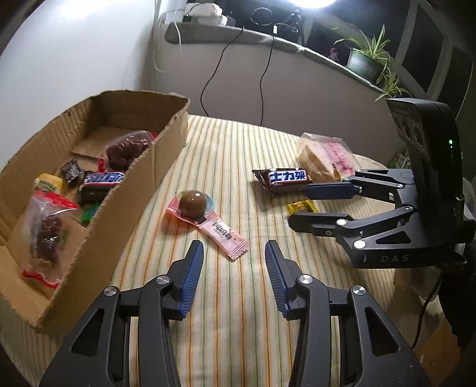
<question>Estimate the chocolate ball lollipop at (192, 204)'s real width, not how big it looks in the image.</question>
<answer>Roughly 2.5 centimeters.</answer>
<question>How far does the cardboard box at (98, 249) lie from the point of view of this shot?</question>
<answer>I'd say 8.2 centimeters.</answer>
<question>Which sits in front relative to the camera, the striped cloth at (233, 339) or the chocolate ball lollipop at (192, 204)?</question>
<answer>The striped cloth is the nearer one.</answer>
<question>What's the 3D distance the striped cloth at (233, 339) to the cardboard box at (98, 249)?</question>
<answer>The distance is about 10.8 centimeters.</answer>
